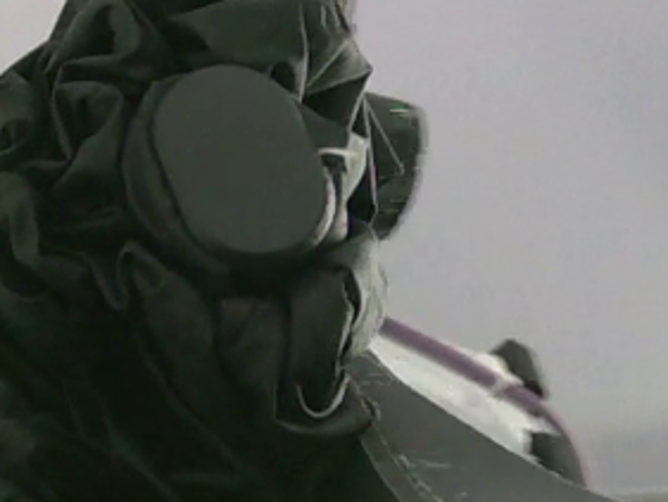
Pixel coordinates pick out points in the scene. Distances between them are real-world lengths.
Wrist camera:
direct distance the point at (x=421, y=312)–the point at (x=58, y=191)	756 mm.
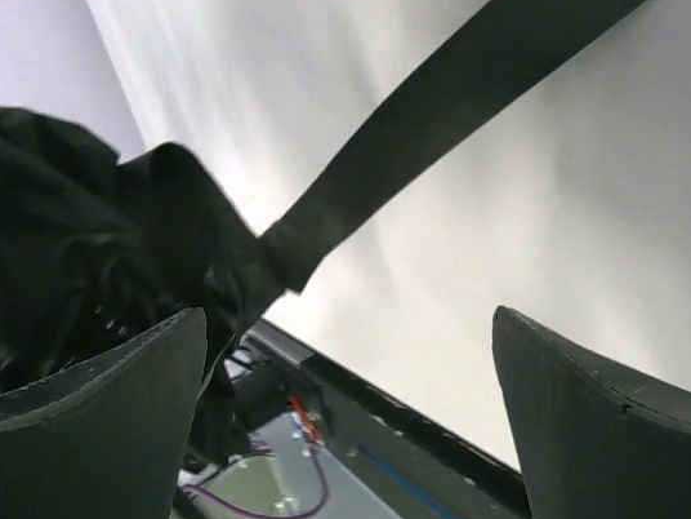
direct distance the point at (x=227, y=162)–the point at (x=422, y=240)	288 mm.
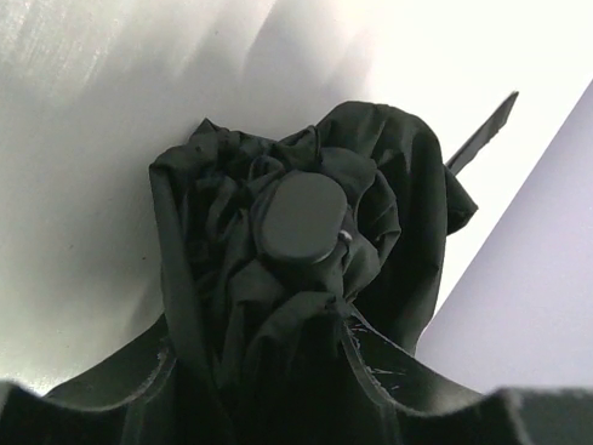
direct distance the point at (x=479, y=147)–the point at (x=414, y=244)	238 mm.
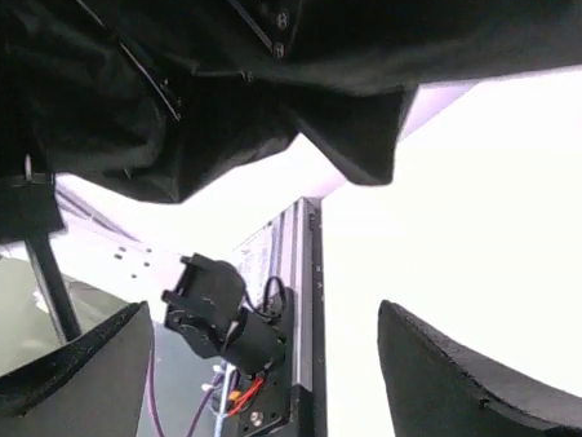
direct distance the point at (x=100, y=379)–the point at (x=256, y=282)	669 mm.
